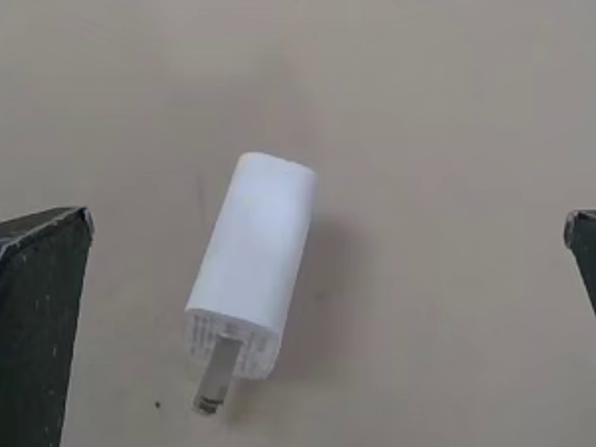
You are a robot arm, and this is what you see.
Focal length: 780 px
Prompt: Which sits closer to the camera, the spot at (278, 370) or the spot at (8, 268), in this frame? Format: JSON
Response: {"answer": "spot at (8, 268)"}

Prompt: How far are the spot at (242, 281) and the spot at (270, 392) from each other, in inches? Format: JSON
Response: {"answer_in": 1.0}

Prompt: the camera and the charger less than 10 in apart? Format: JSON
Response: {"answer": true}

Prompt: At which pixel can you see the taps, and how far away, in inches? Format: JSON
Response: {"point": null, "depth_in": null}

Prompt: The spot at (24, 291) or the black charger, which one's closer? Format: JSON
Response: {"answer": null}

